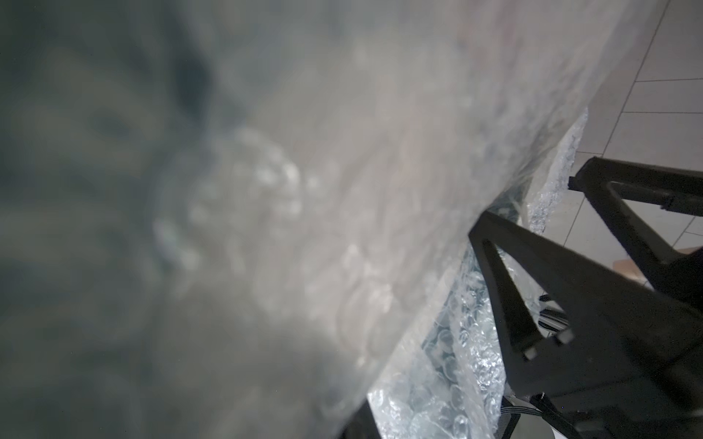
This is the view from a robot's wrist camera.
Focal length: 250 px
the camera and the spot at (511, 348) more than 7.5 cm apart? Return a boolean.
true

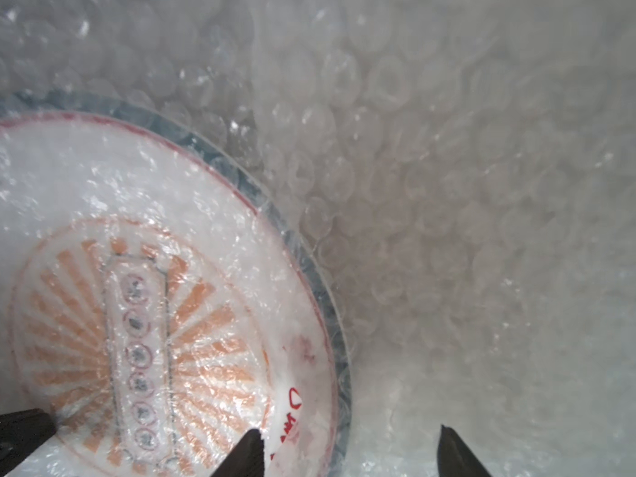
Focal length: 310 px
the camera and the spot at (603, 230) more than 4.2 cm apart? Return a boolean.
true

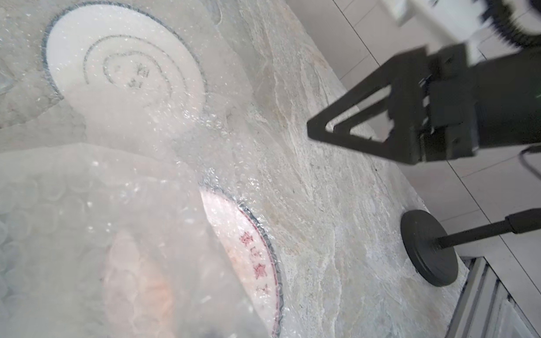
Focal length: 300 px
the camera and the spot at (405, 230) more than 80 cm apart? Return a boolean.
false

